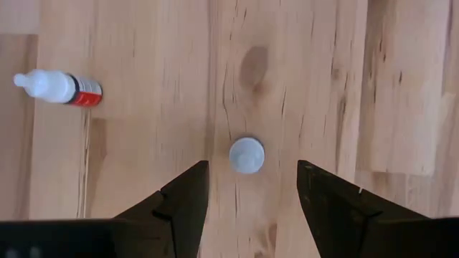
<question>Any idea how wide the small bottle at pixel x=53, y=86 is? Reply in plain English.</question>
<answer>I'd say 18 mm.</answer>
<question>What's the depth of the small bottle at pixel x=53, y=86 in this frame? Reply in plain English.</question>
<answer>I'd estimate 125 mm.</answer>
